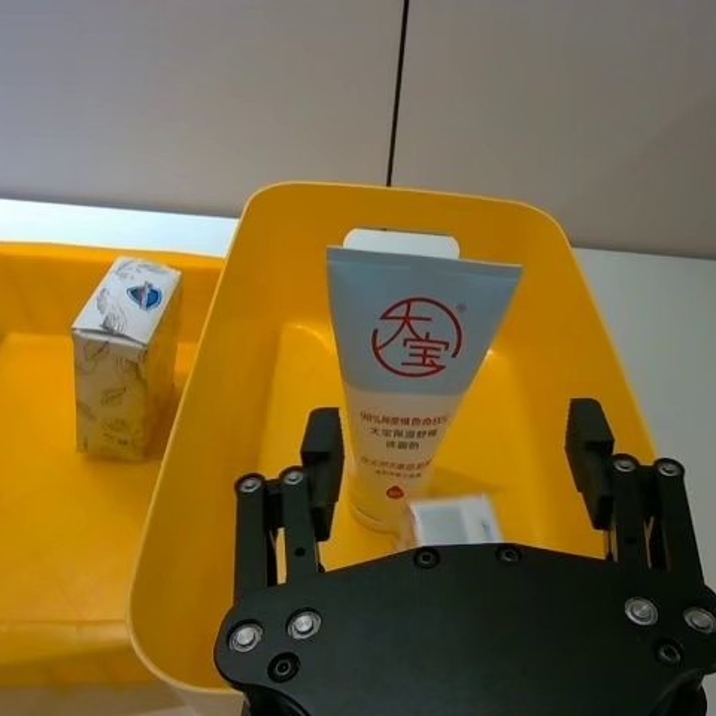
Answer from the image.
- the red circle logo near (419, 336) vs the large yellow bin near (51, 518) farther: The large yellow bin
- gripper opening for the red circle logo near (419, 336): 34 mm
